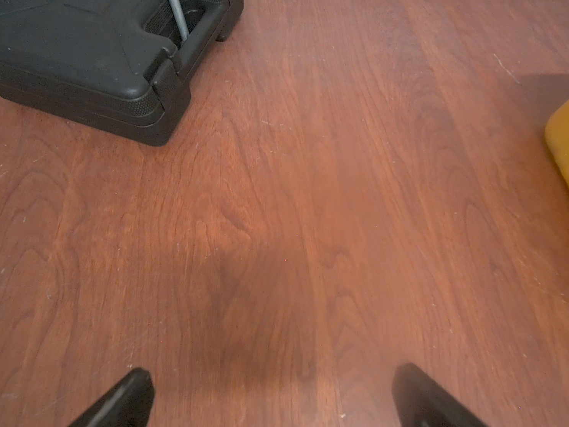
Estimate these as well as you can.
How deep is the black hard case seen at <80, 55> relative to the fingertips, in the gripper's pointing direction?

Approximately 184 millimetres.

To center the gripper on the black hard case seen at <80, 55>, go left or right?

Left.

